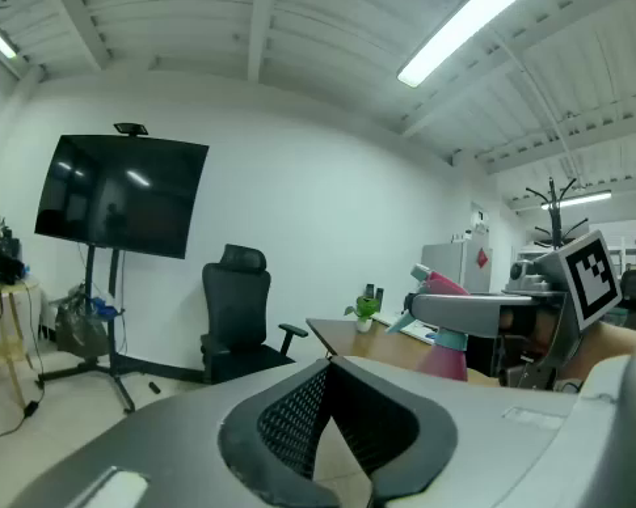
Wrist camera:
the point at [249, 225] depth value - 146.1 cm.
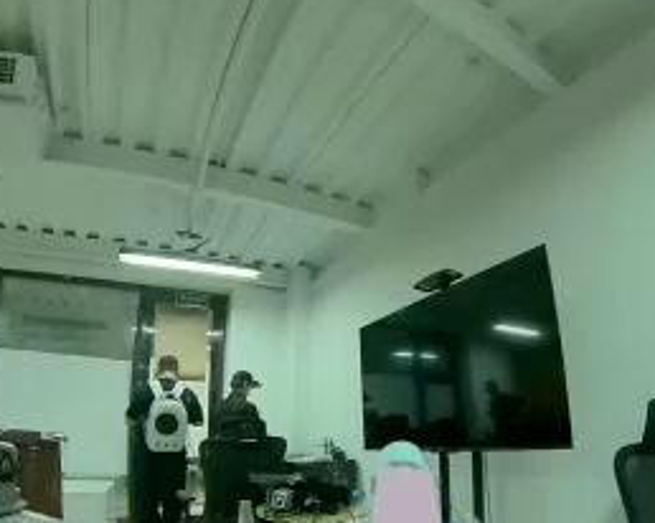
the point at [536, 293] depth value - 118.2 cm.
